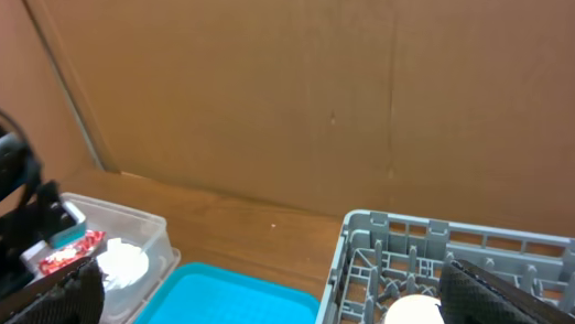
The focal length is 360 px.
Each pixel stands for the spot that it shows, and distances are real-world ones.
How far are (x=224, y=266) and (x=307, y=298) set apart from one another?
0.616 feet

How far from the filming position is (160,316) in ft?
2.04

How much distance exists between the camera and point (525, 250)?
56.4cm

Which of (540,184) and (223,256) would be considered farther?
(223,256)

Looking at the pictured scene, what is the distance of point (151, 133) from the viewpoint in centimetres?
88.4

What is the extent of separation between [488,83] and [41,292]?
1.869 feet

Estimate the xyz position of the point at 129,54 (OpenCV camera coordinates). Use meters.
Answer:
(-0.350, -0.238, 0.763)

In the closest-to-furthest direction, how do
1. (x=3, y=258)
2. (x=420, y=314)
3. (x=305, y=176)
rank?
(x=3, y=258) < (x=420, y=314) < (x=305, y=176)

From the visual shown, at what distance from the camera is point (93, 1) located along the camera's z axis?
0.72 metres

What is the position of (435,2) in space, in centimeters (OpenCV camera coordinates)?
(19.9, -21.4, 47.8)

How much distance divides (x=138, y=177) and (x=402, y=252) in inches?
29.10

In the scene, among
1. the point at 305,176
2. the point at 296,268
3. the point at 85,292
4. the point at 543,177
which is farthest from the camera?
the point at 305,176

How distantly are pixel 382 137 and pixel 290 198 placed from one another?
0.888 ft

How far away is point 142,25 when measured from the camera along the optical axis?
70.0cm

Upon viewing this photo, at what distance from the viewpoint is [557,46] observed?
0.46 m

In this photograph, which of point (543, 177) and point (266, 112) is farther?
point (266, 112)

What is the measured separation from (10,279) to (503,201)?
2.237 feet

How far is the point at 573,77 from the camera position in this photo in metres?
0.47

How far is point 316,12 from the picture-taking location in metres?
0.55

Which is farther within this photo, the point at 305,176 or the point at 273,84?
the point at 305,176

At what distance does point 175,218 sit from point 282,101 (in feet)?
1.30

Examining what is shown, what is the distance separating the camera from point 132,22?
705 millimetres

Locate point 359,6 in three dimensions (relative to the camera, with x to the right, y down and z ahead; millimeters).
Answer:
(105, -228, 516)
